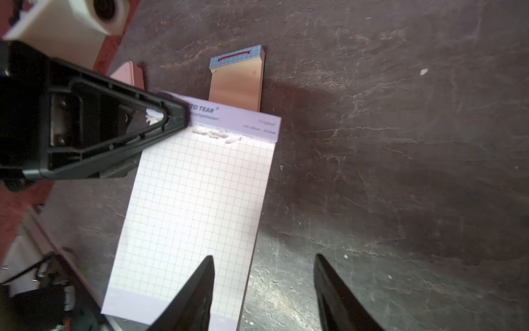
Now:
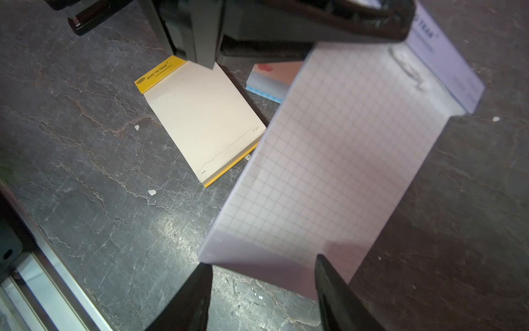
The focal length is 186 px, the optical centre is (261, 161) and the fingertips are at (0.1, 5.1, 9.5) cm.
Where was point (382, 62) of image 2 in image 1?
[193, 138]
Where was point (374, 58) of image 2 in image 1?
[186, 138]
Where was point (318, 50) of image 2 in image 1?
[144, 153]
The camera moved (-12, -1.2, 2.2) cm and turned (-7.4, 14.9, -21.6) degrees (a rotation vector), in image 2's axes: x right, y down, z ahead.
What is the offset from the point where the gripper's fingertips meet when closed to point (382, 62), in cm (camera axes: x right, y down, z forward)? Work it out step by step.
Match in image 1: (193, 138)
Lens distortion: small
Without the rotation = (193, 138) rotated by (7.4, -14.9, 21.6) degrees = (150, 70)
Shift in x = 150 - 382 = -232 px
Pixels from centre = 150 - 261 = -111 px
Depth = (focal length · move right - pixels from centre · move ahead) / shift = (186 · (-12) - (-111) · 2.2) / (-232) = (-2232 - (-244.2)) / (-232) = -1987.8 / (-232) = 8.6 cm
Right of the camera ≈ 5.6 cm
Down from the camera ≈ -4.3 cm
From the fingertips = (right, down, depth) - fingertips = (5.6, -4.3, 8.6) - (0.1, 5.1, 9.5) = (5.5, -9.4, -0.9) cm
Is that point where the fingertips would close? no
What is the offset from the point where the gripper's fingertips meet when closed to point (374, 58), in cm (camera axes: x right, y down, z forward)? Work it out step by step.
Match in image 1: (186, 138)
Lens distortion: small
Without the rotation = (186, 138) rotated by (7.4, -14.9, 21.6) degrees = (141, 66)
Shift in x = 141 - 374 = -233 px
Pixels from centre = 141 - 261 = -120 px
Depth = (focal length · move right - pixels from centre · move ahead) / shift = (186 · (-12) - (-120) · 2.2) / (-233) = (-2232 - (-264)) / (-233) = -1968 / (-233) = 8.4 cm
Right of the camera ≈ 5.2 cm
Down from the camera ≈ -4.4 cm
From the fingertips = (right, down, depth) - fingertips = (5.2, -4.4, 8.4) - (0.1, 5.1, 9.5) = (5.1, -9.5, -1.1) cm
Is that point where the fingertips would close? no
